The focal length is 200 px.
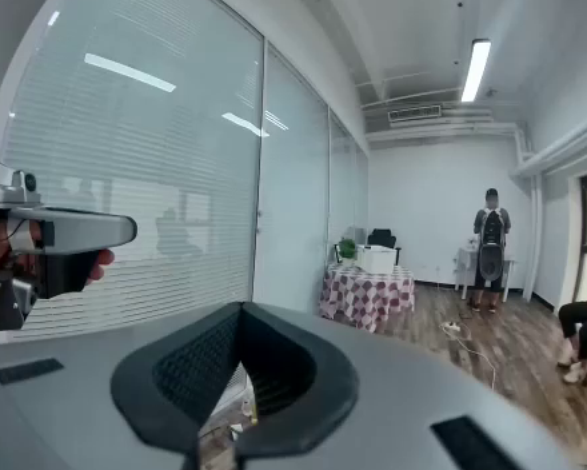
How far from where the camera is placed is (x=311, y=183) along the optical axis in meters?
1.691

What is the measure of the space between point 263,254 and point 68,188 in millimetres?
998

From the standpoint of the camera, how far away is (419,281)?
12.380ft

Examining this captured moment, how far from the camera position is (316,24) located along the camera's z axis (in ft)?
5.752

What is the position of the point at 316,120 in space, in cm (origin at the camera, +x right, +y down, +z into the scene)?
(25.5, -105.1, 173.4)

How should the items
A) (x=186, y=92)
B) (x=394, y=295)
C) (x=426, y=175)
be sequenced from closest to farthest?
(x=186, y=92)
(x=394, y=295)
(x=426, y=175)

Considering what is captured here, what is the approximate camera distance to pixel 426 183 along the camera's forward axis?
359.2 cm

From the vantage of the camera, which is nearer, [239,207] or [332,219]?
[239,207]

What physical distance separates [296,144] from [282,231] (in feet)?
2.190

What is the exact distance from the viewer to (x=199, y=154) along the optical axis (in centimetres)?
75.1

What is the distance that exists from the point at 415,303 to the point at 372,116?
3.396 meters

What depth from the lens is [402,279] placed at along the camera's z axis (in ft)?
5.524

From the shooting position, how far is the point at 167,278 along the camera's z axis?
695 millimetres

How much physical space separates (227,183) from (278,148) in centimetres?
50.6

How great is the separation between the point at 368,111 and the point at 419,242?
2631mm

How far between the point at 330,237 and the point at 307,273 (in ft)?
1.831

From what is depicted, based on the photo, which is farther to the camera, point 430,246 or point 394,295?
point 430,246

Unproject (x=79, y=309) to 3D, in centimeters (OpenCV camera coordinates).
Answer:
(-67.0, 27.8, 42.0)

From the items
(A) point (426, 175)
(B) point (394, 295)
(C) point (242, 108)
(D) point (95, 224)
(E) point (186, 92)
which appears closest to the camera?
(D) point (95, 224)

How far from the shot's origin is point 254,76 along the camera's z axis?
0.971 metres

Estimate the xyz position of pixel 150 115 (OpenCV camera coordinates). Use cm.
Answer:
(-51.1, -43.5, 53.6)

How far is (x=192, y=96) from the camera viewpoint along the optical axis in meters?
0.671

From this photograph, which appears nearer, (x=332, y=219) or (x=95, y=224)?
(x=95, y=224)
